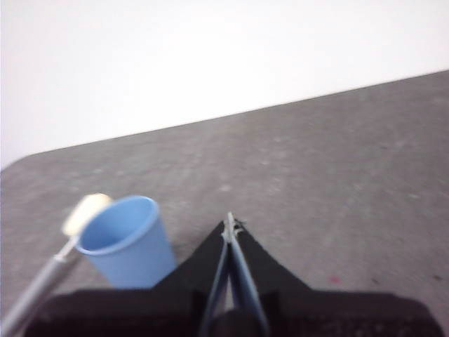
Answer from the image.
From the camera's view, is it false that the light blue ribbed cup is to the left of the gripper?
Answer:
no
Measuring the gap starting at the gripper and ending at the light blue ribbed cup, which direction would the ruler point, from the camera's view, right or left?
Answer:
left
